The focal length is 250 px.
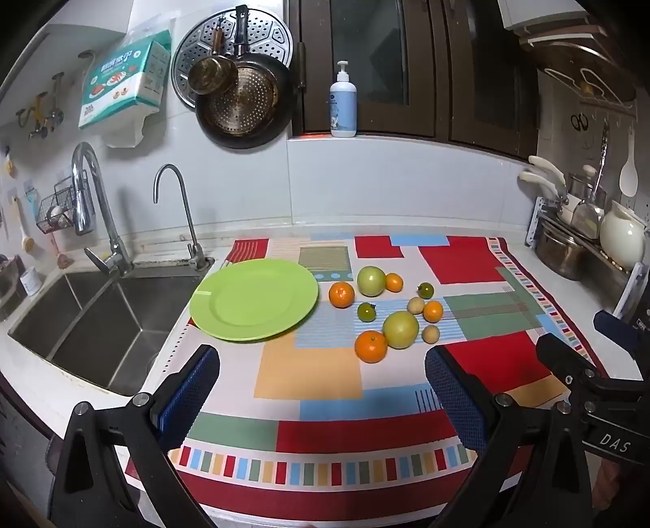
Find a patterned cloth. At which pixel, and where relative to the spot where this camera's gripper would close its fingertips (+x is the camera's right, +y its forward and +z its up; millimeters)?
(308,373), offset (-16, 164, -87)

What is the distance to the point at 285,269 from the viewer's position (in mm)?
478

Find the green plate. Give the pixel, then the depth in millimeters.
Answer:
(254, 298), 421 millimeters

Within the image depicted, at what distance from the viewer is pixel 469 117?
49.1cm

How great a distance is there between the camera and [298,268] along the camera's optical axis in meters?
0.470

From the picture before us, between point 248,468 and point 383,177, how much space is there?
59.4 centimetres

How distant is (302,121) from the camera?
20.71 inches

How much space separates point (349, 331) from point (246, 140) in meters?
0.439

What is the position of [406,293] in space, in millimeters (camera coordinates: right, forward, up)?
(151, 428, -32)

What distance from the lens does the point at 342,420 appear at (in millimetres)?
240

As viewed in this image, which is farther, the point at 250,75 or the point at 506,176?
the point at 506,176

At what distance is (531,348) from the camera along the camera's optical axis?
28.7 centimetres

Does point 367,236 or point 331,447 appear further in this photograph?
point 367,236

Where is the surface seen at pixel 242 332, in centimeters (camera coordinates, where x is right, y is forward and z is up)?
(-11.4, 34.0, -8.1)

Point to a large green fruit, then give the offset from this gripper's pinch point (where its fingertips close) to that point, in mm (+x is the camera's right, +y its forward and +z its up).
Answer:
[400,329], offset (101, 174, -33)

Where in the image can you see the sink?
(93,321)

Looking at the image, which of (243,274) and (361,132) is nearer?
(243,274)

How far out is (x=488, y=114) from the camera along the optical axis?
1.570ft

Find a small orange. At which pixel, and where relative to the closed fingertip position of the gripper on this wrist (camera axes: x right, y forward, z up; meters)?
(394, 282), offset (0.126, 0.292, 0.024)

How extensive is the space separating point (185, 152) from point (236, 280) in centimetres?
35.5

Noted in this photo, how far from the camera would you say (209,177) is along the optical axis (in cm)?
53.3

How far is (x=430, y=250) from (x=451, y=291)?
15.8 centimetres

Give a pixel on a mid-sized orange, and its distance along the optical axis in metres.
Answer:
(341, 294), 0.386 metres
